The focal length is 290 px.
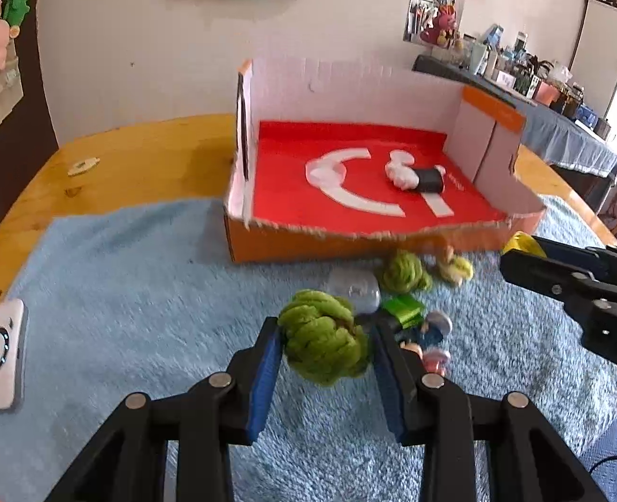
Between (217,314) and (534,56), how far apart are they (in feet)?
6.456

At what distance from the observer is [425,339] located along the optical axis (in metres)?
0.163

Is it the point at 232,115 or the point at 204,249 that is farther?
the point at 232,115

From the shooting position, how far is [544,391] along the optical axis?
0.465 feet

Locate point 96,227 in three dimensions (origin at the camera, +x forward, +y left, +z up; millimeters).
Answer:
(227, 204, 23)

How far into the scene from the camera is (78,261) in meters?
0.200

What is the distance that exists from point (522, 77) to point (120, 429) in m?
1.627

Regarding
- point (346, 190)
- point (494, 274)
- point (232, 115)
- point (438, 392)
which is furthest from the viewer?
point (232, 115)

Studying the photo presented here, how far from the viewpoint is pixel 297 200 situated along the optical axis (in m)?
0.264

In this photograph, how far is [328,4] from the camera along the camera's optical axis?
0.907 meters

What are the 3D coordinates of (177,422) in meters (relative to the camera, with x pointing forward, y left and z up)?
(0.065, 0.037, -0.047)

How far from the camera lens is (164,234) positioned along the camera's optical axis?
229 millimetres

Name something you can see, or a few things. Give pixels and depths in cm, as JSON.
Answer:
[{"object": "green yarn ball", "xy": [323, 341], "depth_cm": 10.3}, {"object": "cardboard box", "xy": [373, 250], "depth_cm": 19.9}]

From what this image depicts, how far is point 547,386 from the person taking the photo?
0.473 feet

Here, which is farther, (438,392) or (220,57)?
(220,57)

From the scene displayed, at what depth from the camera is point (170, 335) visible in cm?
16.9

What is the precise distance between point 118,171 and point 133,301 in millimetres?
223

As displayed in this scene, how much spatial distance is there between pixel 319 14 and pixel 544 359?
1342mm
